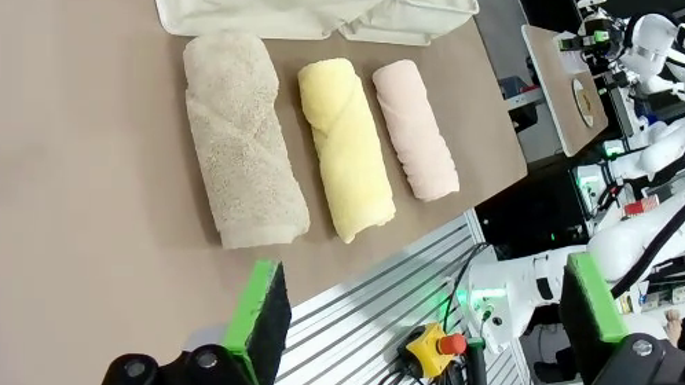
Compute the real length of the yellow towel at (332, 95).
Approximately 20.5 centimetres
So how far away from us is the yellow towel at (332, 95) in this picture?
Approximately 58.5 centimetres
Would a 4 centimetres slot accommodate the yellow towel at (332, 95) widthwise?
No
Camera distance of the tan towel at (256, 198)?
Approximately 42.2 centimetres
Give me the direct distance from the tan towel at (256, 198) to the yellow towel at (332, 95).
Approximately 19.7 centimetres
